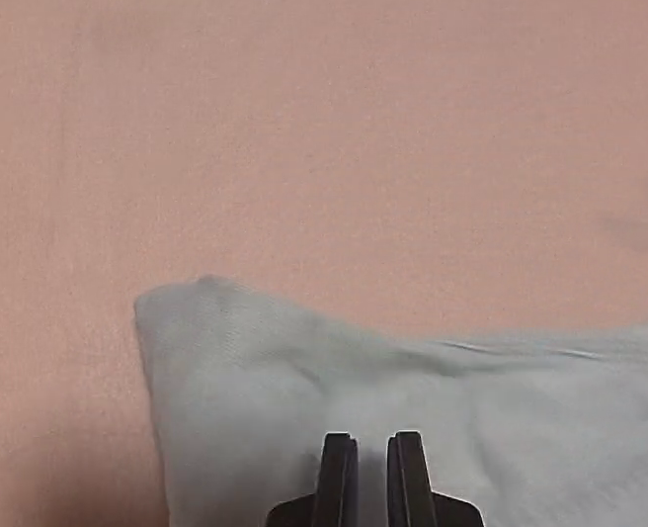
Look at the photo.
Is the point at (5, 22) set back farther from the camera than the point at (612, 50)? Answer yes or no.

no

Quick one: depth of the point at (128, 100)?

~229mm

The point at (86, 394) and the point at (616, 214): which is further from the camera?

the point at (616, 214)

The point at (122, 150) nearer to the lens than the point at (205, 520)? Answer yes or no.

no

